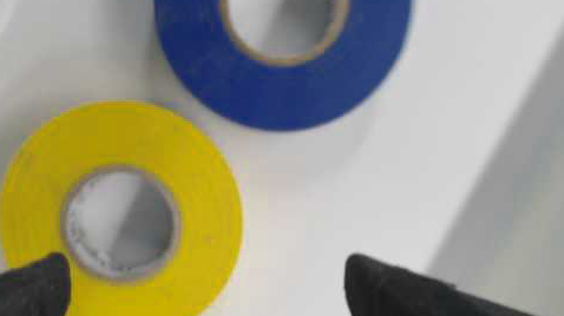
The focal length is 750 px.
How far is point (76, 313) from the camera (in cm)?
23.5
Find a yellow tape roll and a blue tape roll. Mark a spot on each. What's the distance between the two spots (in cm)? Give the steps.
Yellow tape roll: at (136, 136), depth ~ 22.4 cm
Blue tape roll: at (260, 94), depth ~ 22.2 cm
Gap in the image plane ~ 3.9 cm
Depth gap = 22.4 - 22.2 = 0.2 cm
Distance = sqrt(gap in the image plane**2 + depth gap**2) = sqrt(3.9**2 + 0.2**2) = 3.9 cm
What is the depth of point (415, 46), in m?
0.239
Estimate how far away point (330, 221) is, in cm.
24.9
